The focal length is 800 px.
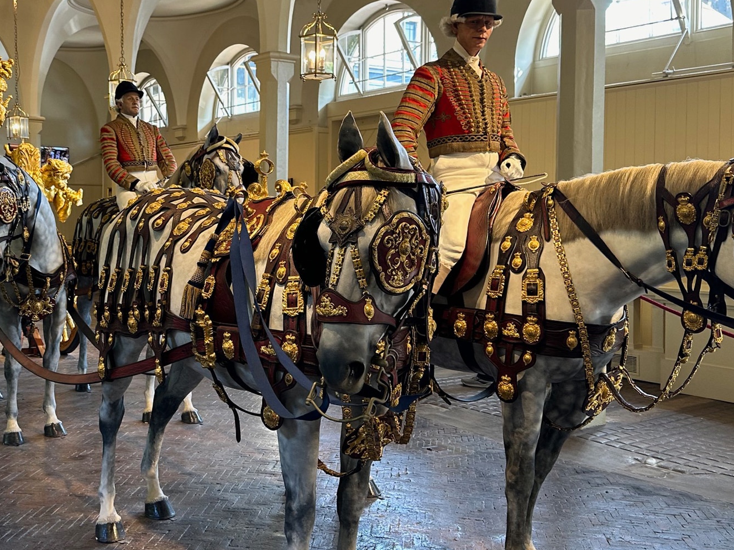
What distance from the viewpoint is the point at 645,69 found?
1092cm

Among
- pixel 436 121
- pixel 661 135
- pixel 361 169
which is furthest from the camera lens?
pixel 661 135

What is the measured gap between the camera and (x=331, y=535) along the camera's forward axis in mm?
4290

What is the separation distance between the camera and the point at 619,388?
3.70 metres

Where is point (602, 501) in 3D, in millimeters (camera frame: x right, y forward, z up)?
(1431, 4963, -1385)

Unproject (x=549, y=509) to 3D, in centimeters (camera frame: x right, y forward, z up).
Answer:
(107, 476, -138)

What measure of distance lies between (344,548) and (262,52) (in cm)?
823

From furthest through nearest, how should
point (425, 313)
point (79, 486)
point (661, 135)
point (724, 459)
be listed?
point (661, 135), point (724, 459), point (79, 486), point (425, 313)

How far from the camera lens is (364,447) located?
117 inches

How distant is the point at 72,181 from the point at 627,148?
18.5m

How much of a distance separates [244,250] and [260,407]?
4083 millimetres

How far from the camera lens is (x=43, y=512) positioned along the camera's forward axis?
4.51 meters

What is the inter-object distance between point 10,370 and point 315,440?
3869mm

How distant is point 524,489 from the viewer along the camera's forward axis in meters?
3.52

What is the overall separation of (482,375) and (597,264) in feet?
2.87

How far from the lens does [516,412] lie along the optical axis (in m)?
3.49

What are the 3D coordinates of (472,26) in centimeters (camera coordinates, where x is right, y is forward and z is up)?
(53, 410, 125)

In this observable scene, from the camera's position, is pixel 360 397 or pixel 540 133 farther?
pixel 540 133

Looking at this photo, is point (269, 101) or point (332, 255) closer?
point (332, 255)

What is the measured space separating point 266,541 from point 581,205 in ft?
7.68

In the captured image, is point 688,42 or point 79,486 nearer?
point 79,486

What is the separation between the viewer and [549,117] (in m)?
11.5

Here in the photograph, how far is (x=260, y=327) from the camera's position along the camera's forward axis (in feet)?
9.65
